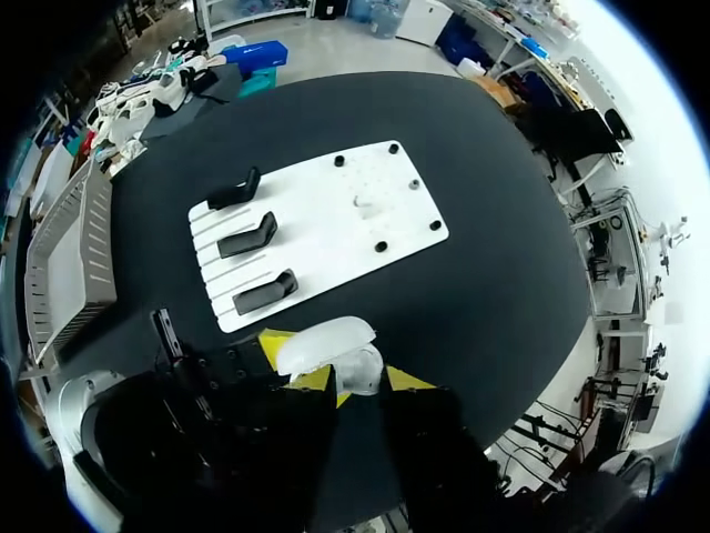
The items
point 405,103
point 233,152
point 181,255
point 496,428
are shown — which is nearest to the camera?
point 181,255

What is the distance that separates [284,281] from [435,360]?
20.3 cm

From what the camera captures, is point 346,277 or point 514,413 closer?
point 346,277

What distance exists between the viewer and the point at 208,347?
22.0cm

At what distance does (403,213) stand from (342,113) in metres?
0.189

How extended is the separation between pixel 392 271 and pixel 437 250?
2.78 inches

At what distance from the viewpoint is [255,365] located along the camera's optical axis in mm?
110

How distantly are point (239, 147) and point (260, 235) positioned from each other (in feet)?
0.519

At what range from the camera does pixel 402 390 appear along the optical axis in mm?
88

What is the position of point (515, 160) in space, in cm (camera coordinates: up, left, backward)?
(24.7, -32.4, -36.2)

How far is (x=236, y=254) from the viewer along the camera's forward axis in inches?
8.57

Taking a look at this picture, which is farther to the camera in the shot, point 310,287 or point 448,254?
point 448,254

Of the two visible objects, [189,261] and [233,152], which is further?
[233,152]

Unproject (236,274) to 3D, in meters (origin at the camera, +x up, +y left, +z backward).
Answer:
(0.004, 0.134, -0.231)

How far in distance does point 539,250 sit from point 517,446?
5.539ft

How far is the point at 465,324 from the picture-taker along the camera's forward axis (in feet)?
0.939

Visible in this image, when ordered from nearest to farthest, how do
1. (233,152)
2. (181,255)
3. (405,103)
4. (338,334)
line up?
(338,334), (181,255), (233,152), (405,103)

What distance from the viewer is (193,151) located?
240 millimetres

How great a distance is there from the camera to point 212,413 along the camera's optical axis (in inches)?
4.37

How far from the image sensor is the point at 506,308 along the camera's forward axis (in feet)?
1.003

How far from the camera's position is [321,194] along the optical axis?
0.260 metres

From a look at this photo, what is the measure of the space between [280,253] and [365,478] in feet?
1.027

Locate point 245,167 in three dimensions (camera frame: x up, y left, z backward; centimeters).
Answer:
(14.5, 14.8, -25.3)
